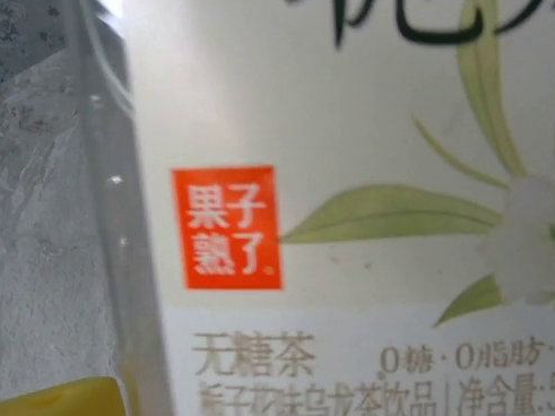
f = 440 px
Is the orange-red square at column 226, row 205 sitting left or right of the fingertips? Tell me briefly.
The orange-red square at column 226, row 205 lies to the gripper's left.

